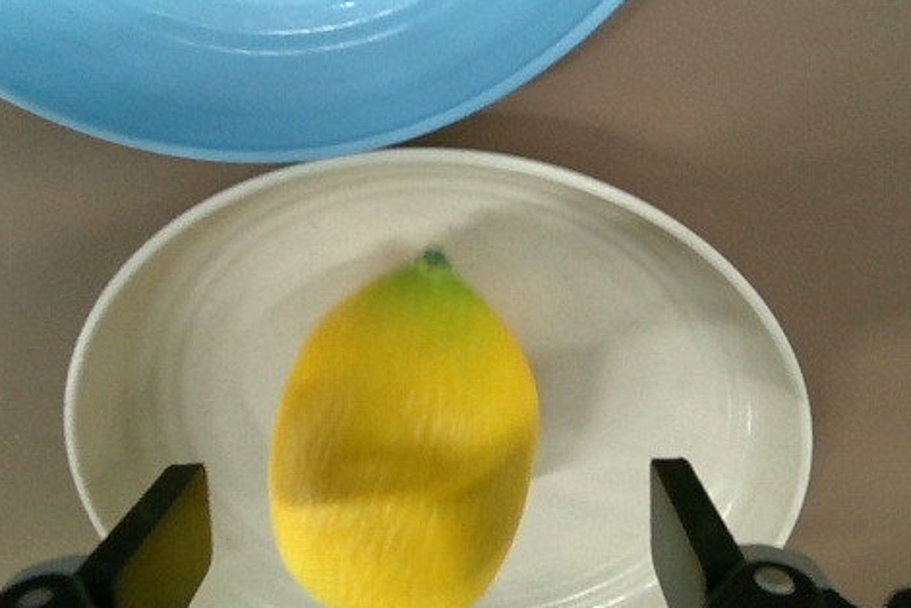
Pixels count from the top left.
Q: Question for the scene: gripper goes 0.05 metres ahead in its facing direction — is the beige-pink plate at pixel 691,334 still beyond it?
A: no
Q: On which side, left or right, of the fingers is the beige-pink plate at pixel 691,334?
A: Going by the photo, right.
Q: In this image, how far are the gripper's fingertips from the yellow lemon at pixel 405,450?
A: Estimated at 0.3 inches.
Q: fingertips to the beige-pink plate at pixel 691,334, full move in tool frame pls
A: You'd move 2.5 inches right, 0.9 inches up and 1.1 inches forward.
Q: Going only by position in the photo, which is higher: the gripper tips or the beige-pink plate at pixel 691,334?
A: In the photo, the beige-pink plate at pixel 691,334 appears higher than the gripper tips.
